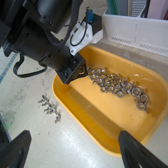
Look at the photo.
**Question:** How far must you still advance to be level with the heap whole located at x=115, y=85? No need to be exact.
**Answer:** approximately 6 inches

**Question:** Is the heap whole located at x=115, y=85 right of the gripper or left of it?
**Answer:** right

